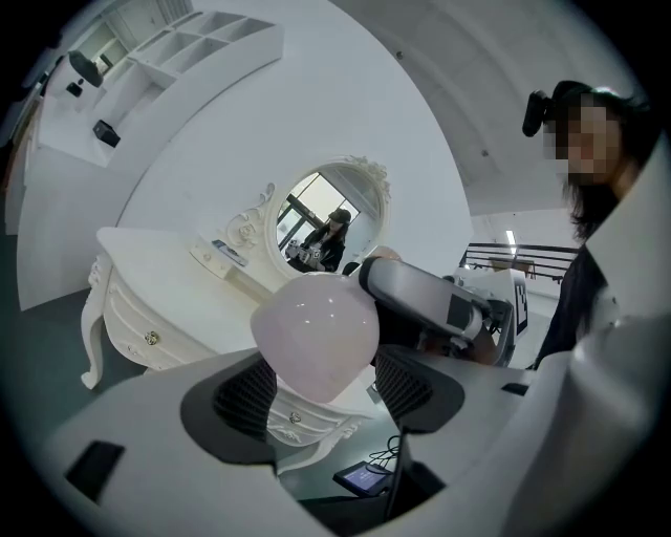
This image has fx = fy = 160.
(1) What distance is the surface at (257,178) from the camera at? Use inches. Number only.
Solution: 23.7
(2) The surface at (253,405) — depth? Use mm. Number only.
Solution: 60
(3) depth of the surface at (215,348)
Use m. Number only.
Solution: 0.267
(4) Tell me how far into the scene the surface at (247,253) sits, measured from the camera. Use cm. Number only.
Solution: 61.6
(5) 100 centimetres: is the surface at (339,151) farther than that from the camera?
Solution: No.
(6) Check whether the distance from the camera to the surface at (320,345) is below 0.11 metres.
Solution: Yes.
